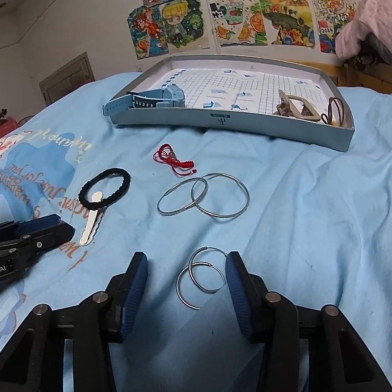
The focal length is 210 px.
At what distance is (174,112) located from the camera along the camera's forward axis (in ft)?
0.818

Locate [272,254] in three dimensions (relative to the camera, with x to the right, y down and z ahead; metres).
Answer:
(0.045, 0.033, 0.112)

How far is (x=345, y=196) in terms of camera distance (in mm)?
129

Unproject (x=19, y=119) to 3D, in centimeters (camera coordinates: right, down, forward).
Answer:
(-195.6, -89.6, 158.6)

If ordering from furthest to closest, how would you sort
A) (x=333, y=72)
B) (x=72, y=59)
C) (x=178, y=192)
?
(x=72, y=59)
(x=333, y=72)
(x=178, y=192)

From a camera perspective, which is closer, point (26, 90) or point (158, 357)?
point (158, 357)

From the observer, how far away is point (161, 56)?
1.075m

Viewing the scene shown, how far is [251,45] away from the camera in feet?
2.832

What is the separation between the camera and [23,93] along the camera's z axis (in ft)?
5.120

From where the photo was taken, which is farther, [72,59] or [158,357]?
[72,59]

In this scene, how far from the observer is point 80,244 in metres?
0.142

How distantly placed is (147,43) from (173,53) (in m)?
0.202

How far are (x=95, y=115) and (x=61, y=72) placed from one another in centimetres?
181.3

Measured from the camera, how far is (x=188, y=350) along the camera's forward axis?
8.0cm

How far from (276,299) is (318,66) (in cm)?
114.7

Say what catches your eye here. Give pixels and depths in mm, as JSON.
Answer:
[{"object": "tray", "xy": [230, 121], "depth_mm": 236}, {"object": "bedsheet", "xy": [335, 213], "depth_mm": 123}]

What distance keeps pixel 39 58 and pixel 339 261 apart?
2.561 m

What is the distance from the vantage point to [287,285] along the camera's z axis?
9.8cm
